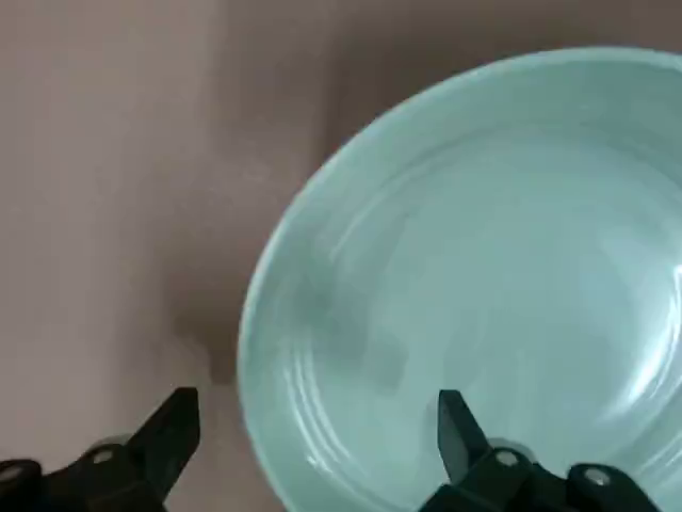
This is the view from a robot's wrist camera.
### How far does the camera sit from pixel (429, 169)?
I'd say 13.9 centimetres.

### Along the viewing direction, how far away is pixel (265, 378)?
I'd estimate 14.2 centimetres.

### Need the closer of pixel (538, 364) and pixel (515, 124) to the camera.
Pixel (515, 124) is the nearer one.

